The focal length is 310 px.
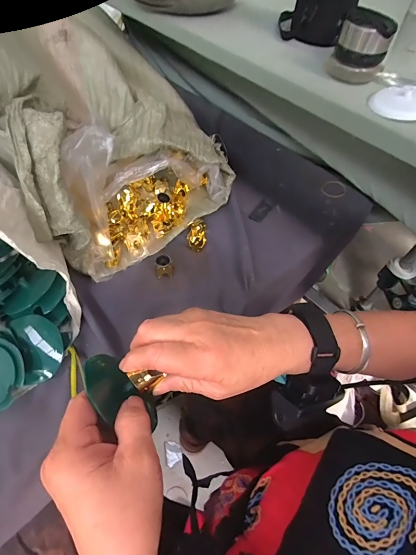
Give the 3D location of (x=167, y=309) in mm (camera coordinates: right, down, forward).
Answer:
(-54, 43, 420)

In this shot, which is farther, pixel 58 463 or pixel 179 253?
pixel 179 253

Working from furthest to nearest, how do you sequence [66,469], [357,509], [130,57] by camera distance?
[130,57] → [357,509] → [66,469]

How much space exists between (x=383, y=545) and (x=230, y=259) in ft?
1.116

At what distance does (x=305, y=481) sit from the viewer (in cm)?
26.0

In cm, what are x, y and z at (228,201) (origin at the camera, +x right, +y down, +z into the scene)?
(3.3, -12.4, 51.6)

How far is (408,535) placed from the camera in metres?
0.175

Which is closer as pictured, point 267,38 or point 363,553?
point 363,553

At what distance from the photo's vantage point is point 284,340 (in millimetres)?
264

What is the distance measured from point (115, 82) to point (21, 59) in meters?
0.135

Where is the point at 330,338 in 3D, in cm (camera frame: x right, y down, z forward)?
(10.7, 5.4, 27.5)

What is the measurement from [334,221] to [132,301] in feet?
1.171

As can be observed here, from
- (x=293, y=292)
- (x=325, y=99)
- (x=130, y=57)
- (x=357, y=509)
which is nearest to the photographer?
(x=357, y=509)

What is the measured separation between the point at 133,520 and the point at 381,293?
88.8 cm

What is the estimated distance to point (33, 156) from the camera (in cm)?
34.6

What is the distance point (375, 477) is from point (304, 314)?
5.17 inches

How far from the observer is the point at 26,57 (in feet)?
1.384

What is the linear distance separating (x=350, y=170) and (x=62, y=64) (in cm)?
49.2

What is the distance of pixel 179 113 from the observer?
0.591 meters

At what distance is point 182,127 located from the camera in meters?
0.496

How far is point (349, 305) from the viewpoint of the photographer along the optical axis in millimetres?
1013

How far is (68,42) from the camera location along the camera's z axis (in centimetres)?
48.1

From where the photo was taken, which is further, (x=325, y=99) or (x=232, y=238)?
(x=232, y=238)
